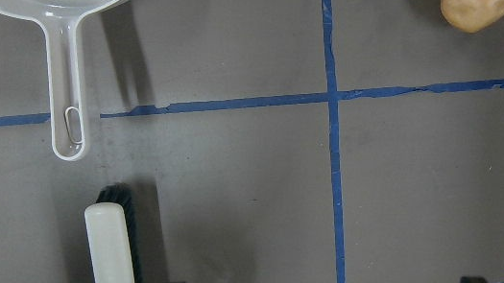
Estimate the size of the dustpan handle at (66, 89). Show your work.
True size: about 13.1 cm
Opposite edges: (60, 18), (72, 159)
Size in the image = sqrt((72 - 60)^2 + (159 - 18)^2) = 142 px
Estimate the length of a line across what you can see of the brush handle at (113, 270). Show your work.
True size: about 3.7 cm
Opposite edges: (94, 274), (131, 268)
Size in the image = sqrt((131 - 94)^2 + (274 - 268)^2) = 37 px
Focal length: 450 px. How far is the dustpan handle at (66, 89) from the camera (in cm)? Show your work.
Depth = focal length * true size / size in the image = 450 * 13.1 / 142 = 41.5 cm
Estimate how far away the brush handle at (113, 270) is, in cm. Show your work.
Depth = focal length * true size / size in the image = 450 * 3.7 / 37 = 45.0 cm
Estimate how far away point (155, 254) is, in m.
0.51
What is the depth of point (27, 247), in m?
0.50
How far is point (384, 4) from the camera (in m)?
0.46
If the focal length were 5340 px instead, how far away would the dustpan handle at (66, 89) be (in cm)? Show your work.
Depth = focal length * true size / size in the image = 5340 * 13.1 / 142 = 492.6 cm
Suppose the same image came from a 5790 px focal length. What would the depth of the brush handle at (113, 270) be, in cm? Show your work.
Depth = focal length * true size / size in the image = 5790 * 3.7 / 37 = 579.0 cm
